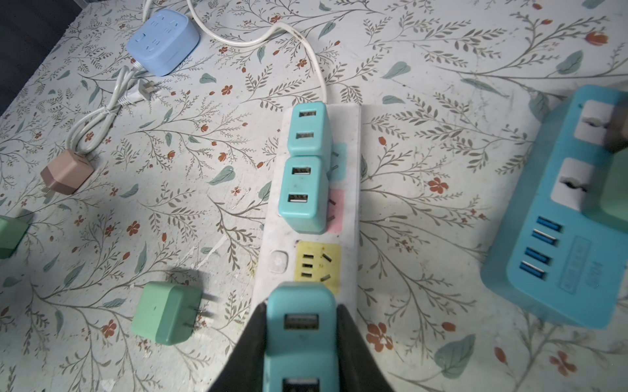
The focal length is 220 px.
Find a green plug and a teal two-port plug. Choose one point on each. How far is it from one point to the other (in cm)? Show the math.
Green plug: at (166, 314), depth ≈ 18.4 cm
Teal two-port plug: at (301, 326), depth ≈ 7.8 cm
Offset in the image plane ≈ 12.5 cm
Depth offset = 18.4 − 7.8 = 10.6 cm
Distance = √(offset in the image plane² + depth offset²) = √(12.5² + 10.6²) = 16.4 cm
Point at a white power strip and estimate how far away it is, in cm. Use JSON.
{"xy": [350, 203], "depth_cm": 17.6}
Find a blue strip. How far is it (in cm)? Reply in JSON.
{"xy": [557, 238], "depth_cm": 13.6}
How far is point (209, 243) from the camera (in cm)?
22.8
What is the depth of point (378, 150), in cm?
21.9
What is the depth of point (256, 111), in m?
0.28
